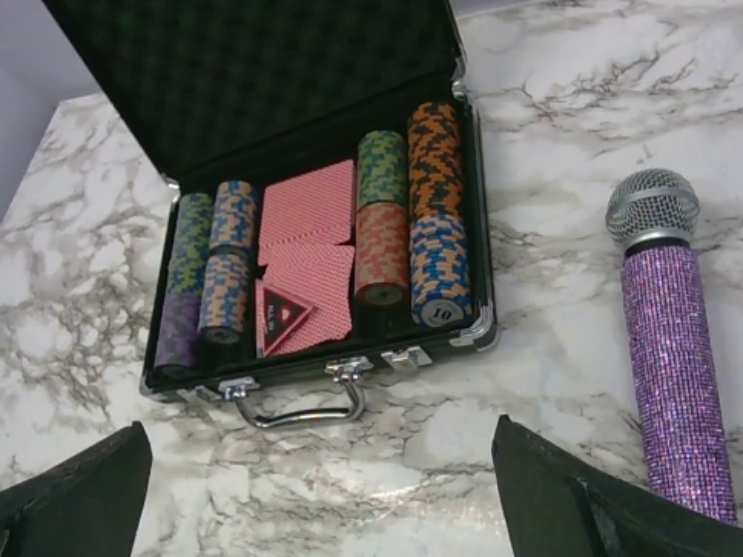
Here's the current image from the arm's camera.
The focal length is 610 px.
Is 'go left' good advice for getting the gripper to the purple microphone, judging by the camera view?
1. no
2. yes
1
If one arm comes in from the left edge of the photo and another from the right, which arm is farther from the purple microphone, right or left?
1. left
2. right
1
